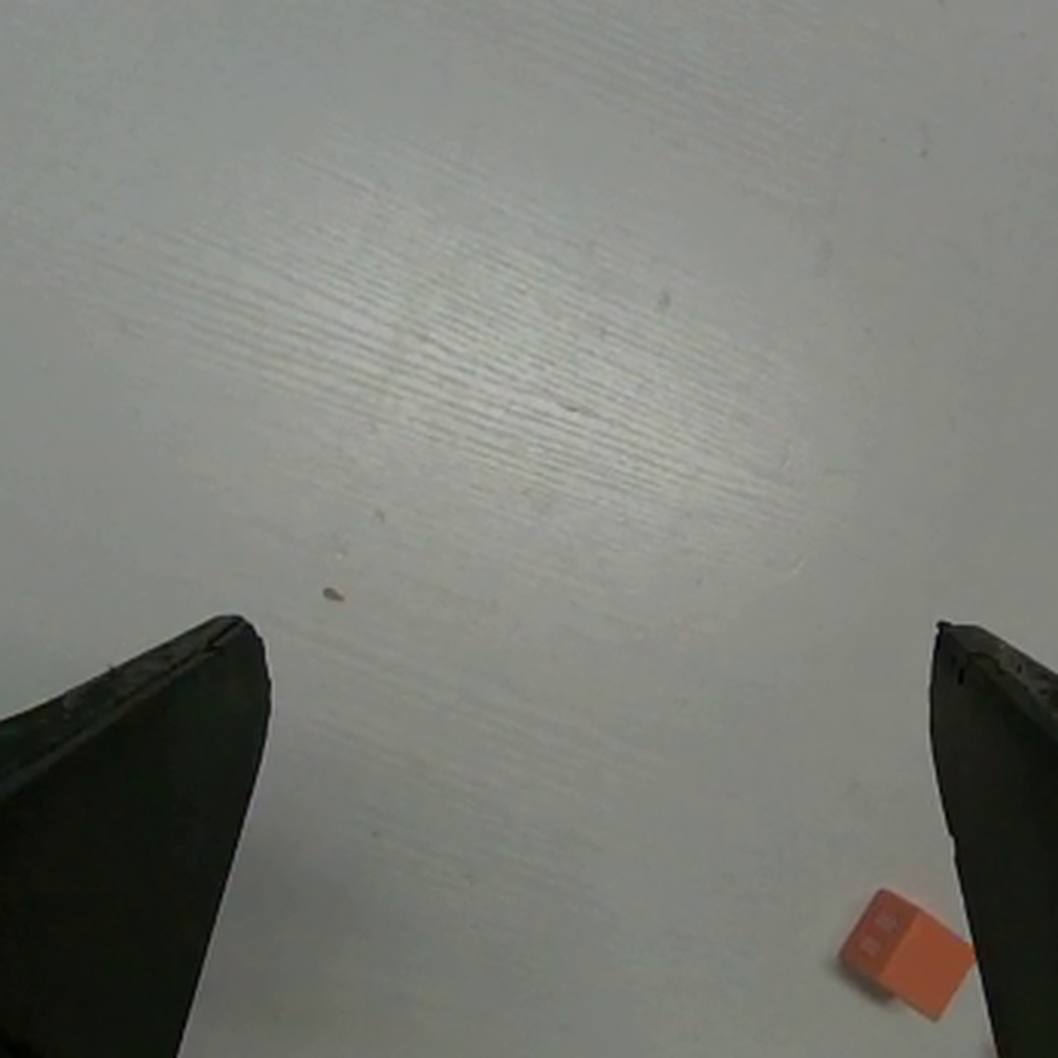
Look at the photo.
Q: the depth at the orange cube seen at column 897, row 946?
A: Roughly 0.413 meters.
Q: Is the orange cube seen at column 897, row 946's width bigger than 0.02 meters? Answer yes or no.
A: Yes.
